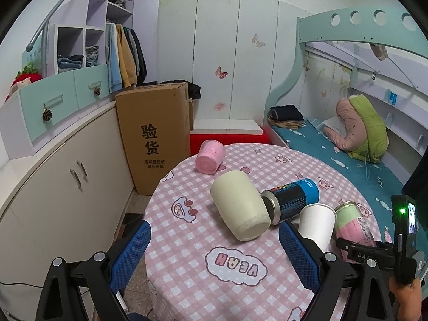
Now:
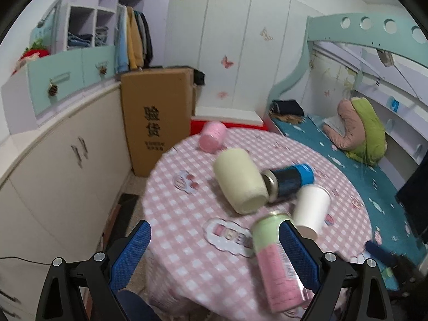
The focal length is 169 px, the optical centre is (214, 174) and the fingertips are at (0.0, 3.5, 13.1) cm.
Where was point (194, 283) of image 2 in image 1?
[198, 315]
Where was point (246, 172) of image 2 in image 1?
[245, 196]
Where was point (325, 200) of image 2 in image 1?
[331, 218]
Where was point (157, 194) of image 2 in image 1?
[155, 224]
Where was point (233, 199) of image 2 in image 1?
[234, 226]
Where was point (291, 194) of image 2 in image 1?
[295, 214]
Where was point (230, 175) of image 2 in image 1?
[228, 202]
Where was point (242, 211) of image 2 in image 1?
[244, 238]
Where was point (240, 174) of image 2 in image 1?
[239, 199]
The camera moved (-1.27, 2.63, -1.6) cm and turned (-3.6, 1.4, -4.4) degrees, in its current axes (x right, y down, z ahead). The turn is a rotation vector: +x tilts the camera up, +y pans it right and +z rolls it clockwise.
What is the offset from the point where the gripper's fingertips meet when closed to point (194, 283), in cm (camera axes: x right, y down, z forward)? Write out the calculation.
Same point in image 1: (198, 315)
Lens distortion: too large to triangulate
Depth ≈ 18.5 cm
Right of the camera ≈ -2.6 cm
Down from the camera ≈ 14.1 cm
From the fingertips = (right, down, depth) - fingertips = (-2.6, 14.1, 18.5) - (0.0, 3.5, 13.1) = (-2.6, 10.6, 5.4) cm
Between the fingers? no
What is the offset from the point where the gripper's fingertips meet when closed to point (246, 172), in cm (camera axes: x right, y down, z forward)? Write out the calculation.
Same point in image 1: (245, 196)
Lens distortion: too large to triangulate
Depth ≈ 26.6 cm
Right of the camera = (x - centre x) · depth / focal length = (246 - 214) · 26.6 / 169 = 5.0 cm
Down from the camera = (y - centre y) · depth / focal length = (172 - 174) · 26.6 / 169 = -0.3 cm
From the fingertips = (right, down, depth) - fingertips = (5.0, -0.3, 26.6) - (0.0, 3.5, 13.1) = (5.0, -3.8, 13.5) cm
Between the fingers? no
